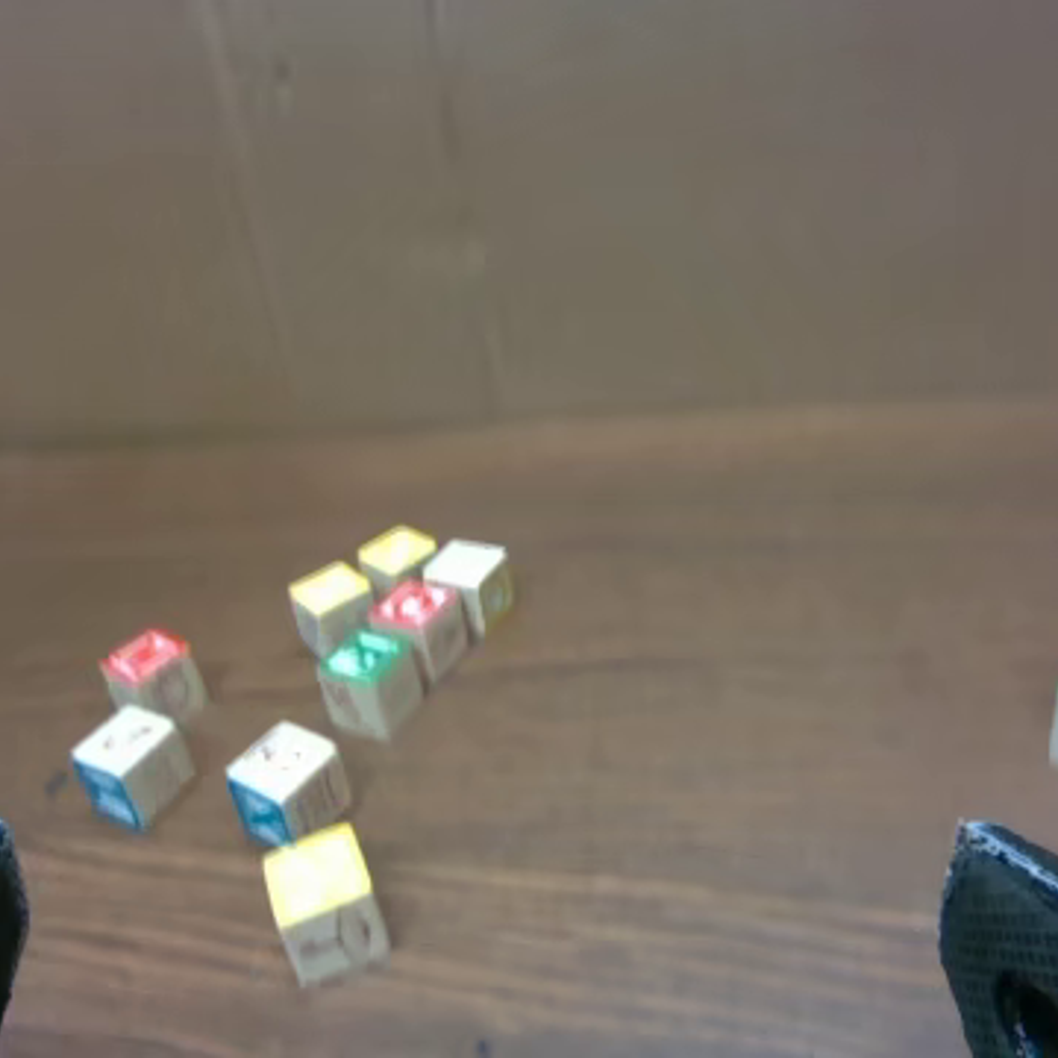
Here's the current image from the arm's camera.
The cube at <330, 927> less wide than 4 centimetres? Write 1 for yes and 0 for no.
1

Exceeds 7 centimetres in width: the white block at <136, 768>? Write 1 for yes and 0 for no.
0

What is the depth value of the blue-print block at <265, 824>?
Depth: 33.9 centimetres.

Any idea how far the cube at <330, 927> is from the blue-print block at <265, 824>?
They're about 6.4 centimetres apart.

